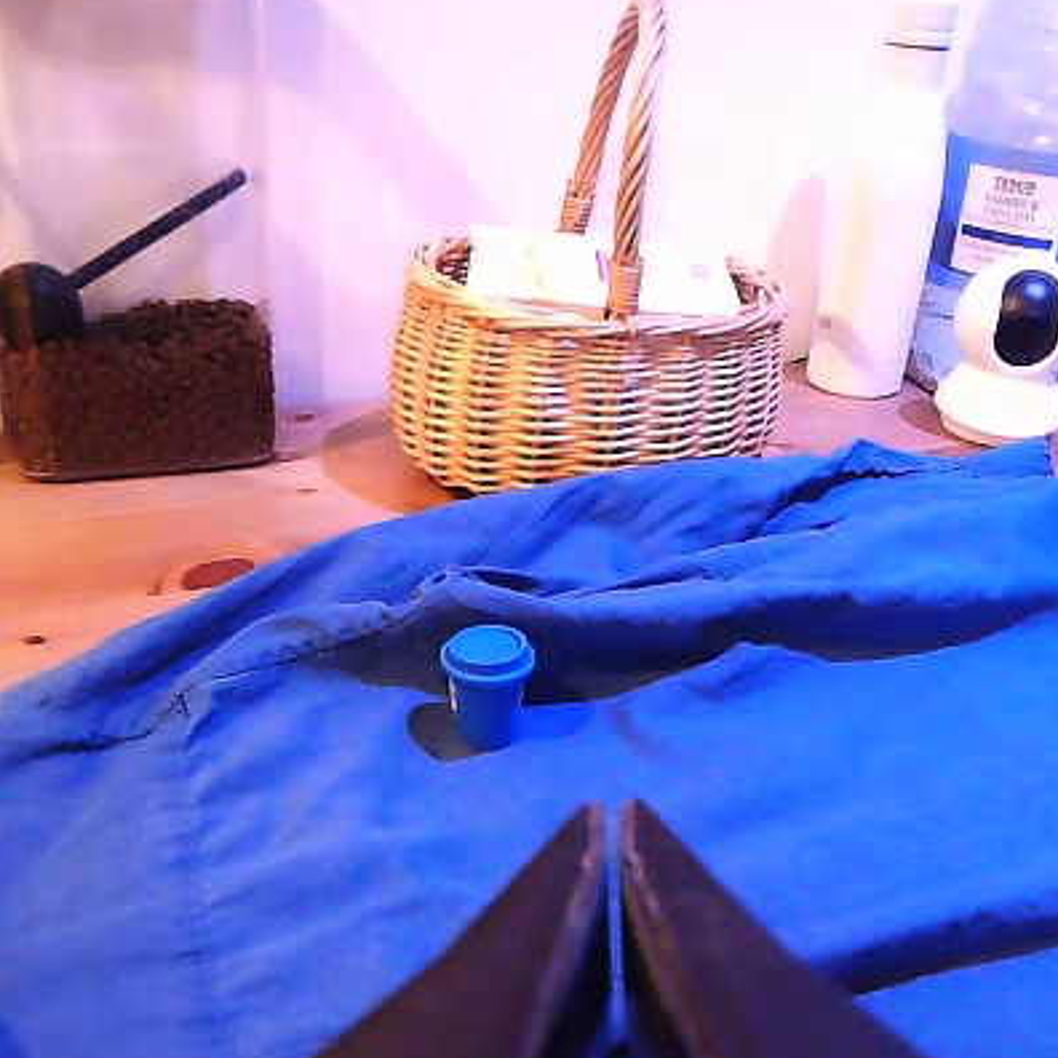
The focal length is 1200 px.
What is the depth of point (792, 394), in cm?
86.2
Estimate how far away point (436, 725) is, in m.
0.481
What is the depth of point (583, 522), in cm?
59.5
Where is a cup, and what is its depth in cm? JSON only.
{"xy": [484, 658], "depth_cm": 45.8}
